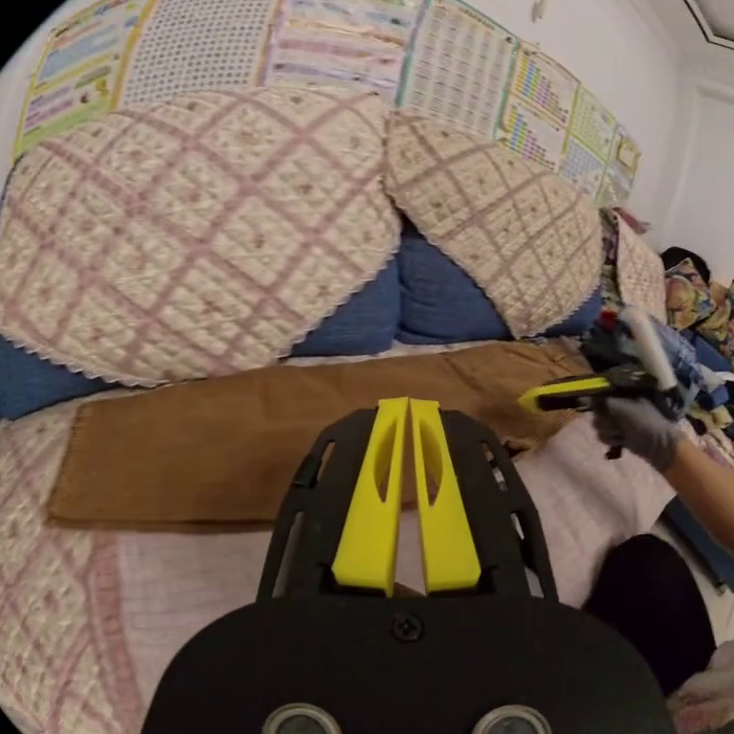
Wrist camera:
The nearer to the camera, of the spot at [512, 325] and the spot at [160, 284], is the spot at [160, 284].
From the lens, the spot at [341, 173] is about 848 mm away.
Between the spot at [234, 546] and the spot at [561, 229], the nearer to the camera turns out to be the spot at [234, 546].
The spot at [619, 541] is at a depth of 514 mm.
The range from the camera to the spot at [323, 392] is 869 mm.
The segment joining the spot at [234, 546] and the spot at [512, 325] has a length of 1329 mm.
